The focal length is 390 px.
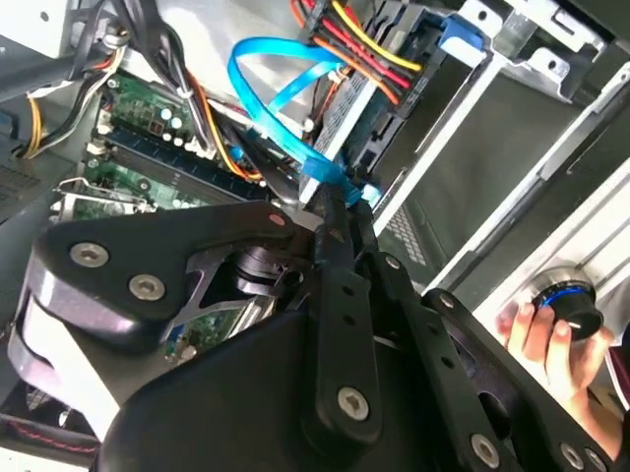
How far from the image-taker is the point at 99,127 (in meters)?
0.29

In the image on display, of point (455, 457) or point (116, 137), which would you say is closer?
point (455, 457)

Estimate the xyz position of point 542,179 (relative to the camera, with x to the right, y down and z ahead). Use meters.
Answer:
(0.100, -0.024, 0.169)

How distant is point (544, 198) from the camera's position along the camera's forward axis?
169mm

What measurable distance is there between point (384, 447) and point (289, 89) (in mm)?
221

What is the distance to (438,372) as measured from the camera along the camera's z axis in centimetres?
7.9

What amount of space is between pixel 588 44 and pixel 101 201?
333 millimetres

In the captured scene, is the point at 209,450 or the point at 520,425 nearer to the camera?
the point at 209,450

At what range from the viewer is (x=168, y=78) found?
238 mm

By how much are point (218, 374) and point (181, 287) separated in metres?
0.02

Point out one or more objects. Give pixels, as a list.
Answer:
- blue wire [296,88]

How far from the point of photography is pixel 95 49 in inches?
9.90

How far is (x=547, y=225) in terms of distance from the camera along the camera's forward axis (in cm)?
17.5

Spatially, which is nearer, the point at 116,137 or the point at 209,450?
the point at 209,450

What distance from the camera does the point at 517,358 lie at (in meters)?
0.41

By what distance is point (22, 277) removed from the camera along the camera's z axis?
1.050ft

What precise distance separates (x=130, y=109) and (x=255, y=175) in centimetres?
11.2

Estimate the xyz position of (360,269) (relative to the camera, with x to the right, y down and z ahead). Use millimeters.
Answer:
(15, 12, 127)
